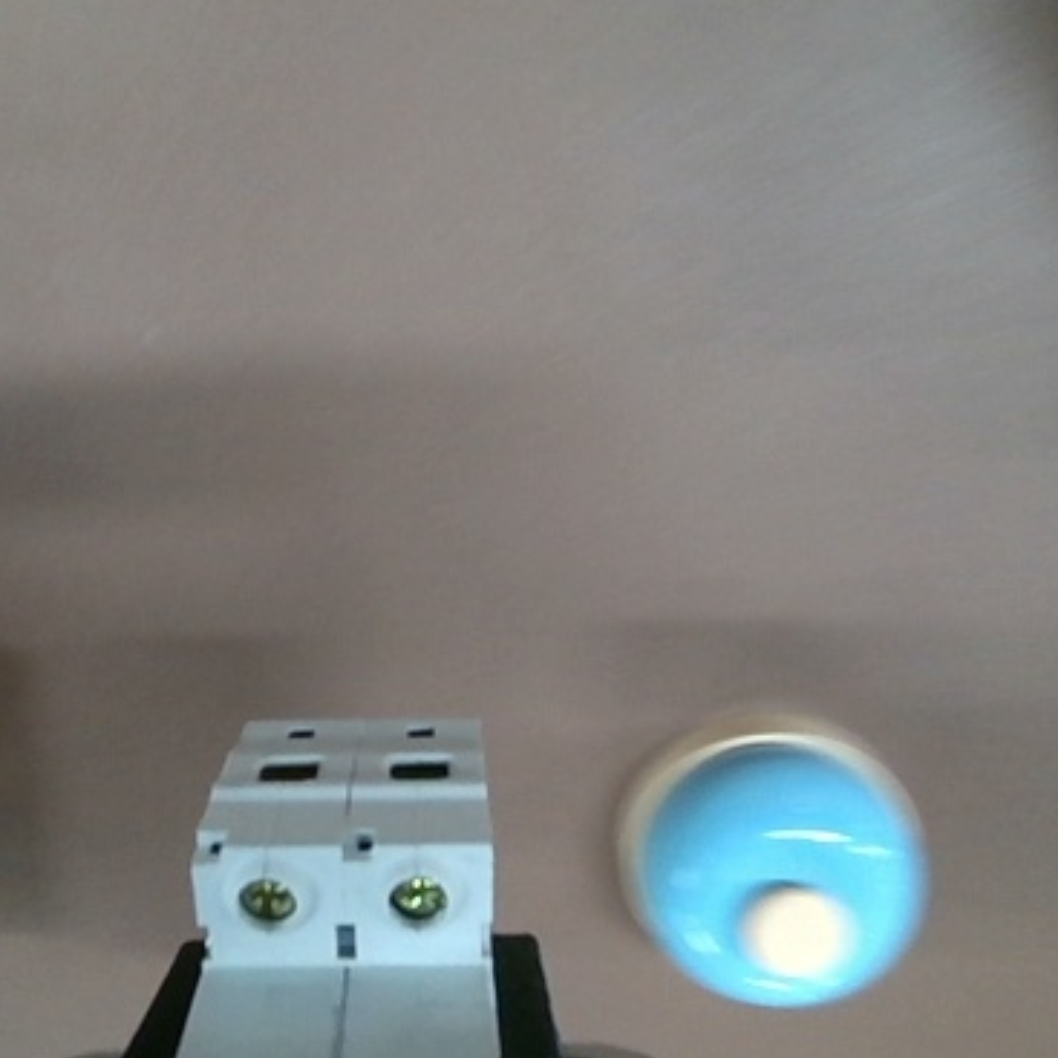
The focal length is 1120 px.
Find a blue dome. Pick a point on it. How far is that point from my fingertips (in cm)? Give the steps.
Where the fingertips would meet: at (356, 996), depth ~ 16.4 cm
Blue dome: at (771, 863), depth ~ 22.8 cm
Forward = object depth - fingertip depth = 22.8 - 16.4 = 6.4 cm
Right of the fingertips ~ 8.1 cm
Down from the fingertips ~ -0.4 cm
Straight-line distance = sqrt(forward**2 + right**2 + down**2) = sqrt(6.4**2 + 8.1**2 + (-0.4)**2) = 10.3 cm
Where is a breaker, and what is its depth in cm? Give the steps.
Pixel: (347, 886)
Edges: (194, 998), (497, 998)
Apparent size = 497 - 194 = 303 px
Physical size ~ 3.7 cm
Distance = focal length * physical size / apparent size = 1120 * 3.7 / 303 = 13.7 cm
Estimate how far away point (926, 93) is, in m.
0.222
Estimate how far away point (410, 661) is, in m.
0.264
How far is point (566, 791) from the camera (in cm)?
26.8
